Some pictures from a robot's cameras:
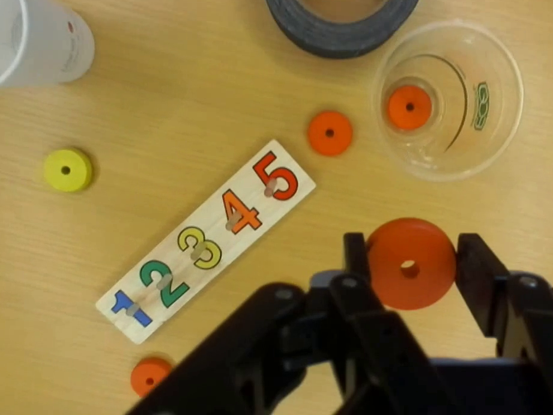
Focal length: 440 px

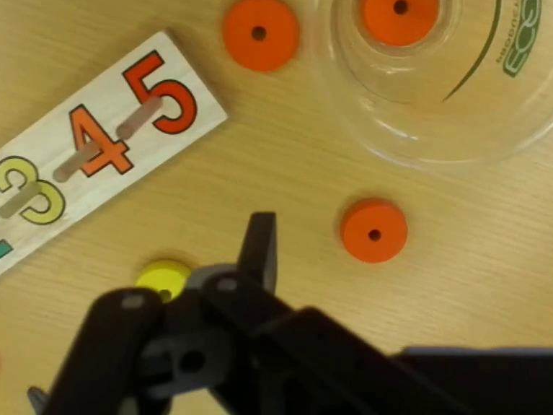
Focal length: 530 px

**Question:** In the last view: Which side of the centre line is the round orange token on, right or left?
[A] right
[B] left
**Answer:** A

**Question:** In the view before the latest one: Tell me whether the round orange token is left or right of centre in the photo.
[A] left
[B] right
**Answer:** B

